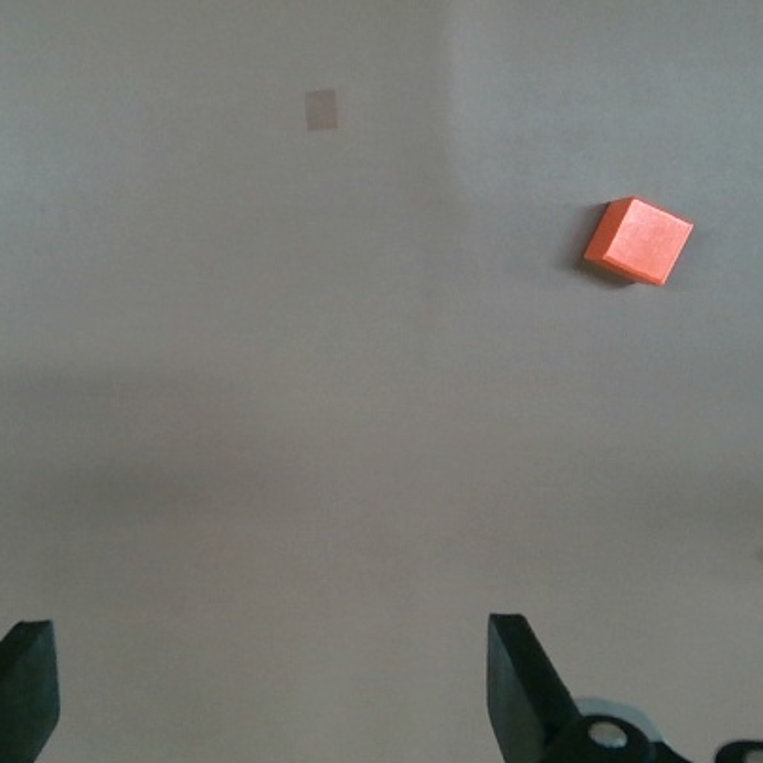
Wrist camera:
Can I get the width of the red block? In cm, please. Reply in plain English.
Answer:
Edge to edge, the red block spans 6.0cm.
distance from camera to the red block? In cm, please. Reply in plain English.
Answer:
The red block lies at roughly 51.8cm from the camera.
